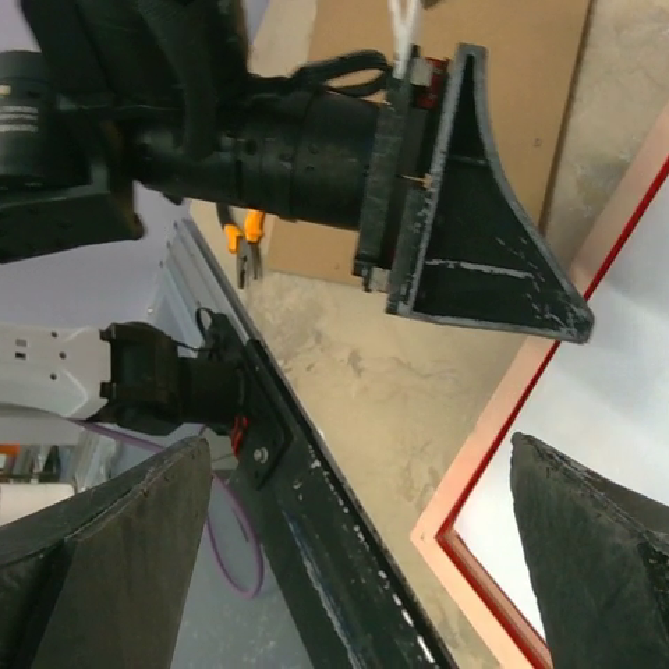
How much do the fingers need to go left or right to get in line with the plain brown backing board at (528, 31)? Right by 10.4 cm.
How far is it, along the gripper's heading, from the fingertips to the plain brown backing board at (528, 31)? 31.1 cm.
